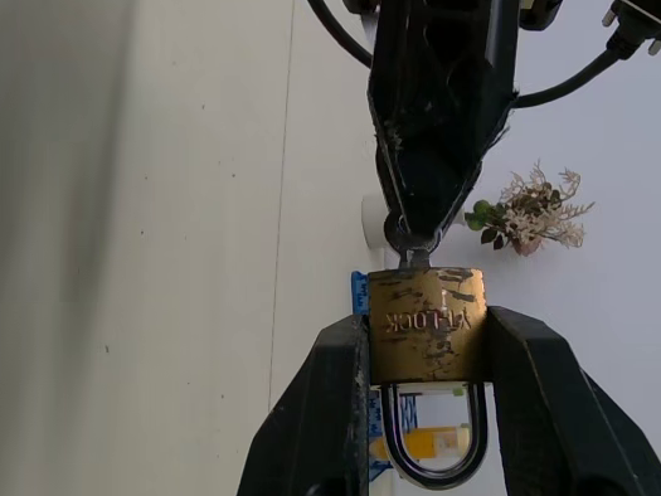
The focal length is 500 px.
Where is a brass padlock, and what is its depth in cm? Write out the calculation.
Location: (427, 312)
Opposite edges: (426, 268), (429, 382)
Span in pixels = √((429 - 426)² + (382 - 268)²) = 114 px
True span ≈ 2.3 cm
Depth = focal length × true span / span in pixels = 500 × 2.3 / 114 = 10.1 cm
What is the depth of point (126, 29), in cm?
20.4
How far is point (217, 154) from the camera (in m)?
0.274
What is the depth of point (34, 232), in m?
0.149
